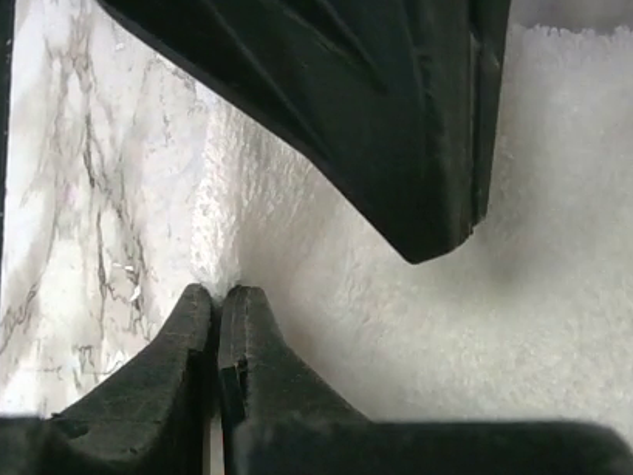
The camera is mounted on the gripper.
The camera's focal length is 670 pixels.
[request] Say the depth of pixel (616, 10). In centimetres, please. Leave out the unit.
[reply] 14.1
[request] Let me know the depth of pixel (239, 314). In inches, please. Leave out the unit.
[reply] 4.8
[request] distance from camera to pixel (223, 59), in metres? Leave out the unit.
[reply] 0.112
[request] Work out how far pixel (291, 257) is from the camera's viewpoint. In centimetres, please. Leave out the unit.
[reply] 14.9
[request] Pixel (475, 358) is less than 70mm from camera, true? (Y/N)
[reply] N
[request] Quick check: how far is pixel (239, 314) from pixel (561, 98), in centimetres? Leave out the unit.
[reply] 7.3
